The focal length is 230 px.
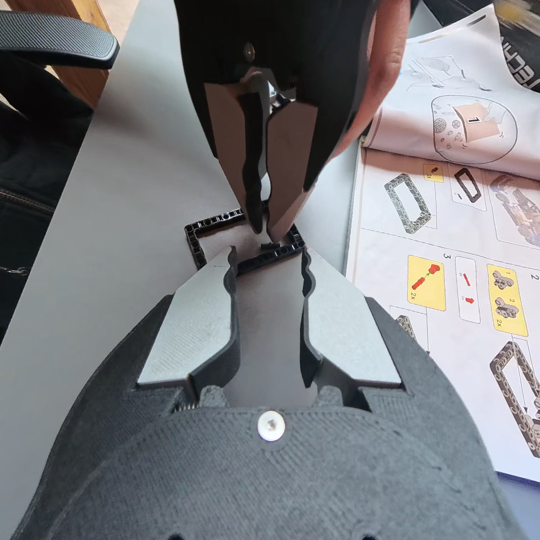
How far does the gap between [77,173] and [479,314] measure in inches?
14.42

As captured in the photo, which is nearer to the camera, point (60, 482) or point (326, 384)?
point (60, 482)

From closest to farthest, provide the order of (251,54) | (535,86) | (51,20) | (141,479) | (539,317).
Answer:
(141,479) → (251,54) → (539,317) → (535,86) → (51,20)

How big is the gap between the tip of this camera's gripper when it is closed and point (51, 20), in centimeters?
50.8

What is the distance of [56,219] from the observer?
0.191 metres

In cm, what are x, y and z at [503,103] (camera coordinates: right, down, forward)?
(22.7, -16.2, 22.0)

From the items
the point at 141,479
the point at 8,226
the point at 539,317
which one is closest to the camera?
the point at 141,479

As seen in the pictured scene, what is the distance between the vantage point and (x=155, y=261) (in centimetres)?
18.2

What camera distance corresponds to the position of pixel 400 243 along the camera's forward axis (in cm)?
19.7

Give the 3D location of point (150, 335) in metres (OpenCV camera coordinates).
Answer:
(-0.040, 0.022, 0.075)

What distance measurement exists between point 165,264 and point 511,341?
273mm

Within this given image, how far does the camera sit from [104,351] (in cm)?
15.6

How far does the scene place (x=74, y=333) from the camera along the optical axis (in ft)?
0.522

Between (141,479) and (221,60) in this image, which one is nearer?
(141,479)

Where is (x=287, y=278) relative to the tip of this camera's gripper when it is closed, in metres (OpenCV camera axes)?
(0.015, 0.021, 0.031)

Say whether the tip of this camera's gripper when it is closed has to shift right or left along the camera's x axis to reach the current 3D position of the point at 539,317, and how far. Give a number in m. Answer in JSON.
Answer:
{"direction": "right", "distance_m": 0.214}

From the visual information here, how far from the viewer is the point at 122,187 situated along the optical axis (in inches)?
8.14

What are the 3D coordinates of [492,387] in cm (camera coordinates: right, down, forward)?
(15.6, 8.2, 15.9)

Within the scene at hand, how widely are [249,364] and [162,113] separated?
10.65 inches

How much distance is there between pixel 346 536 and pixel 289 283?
149mm

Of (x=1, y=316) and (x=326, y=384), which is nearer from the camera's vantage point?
(x=326, y=384)

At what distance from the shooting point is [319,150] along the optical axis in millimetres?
108

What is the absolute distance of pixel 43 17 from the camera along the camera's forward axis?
1.093 ft

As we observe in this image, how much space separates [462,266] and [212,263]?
208mm

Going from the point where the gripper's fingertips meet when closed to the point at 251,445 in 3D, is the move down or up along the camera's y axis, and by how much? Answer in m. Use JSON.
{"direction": "down", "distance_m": 0.050}

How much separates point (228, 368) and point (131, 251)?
15.7cm

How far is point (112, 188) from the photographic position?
0.206 m
